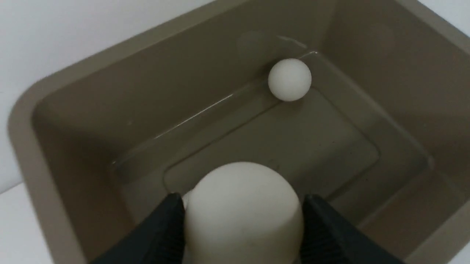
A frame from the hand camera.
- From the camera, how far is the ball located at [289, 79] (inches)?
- 11.9 in.
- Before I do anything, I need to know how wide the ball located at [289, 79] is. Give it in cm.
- 4.0 cm.
